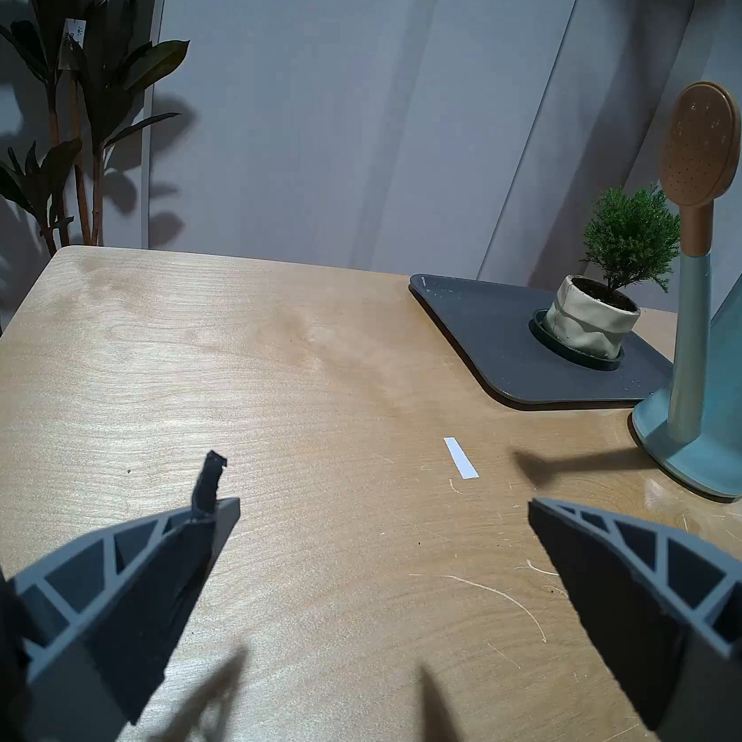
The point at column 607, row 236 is 6 inches above the tabletop.
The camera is 9 inches above the tabletop.
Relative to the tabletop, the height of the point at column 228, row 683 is 0 inches.
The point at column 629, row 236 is 6 inches above the tabletop.
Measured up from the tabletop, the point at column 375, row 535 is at 0 inches.
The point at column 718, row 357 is 4 inches above the tabletop.
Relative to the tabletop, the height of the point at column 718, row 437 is 2 inches.
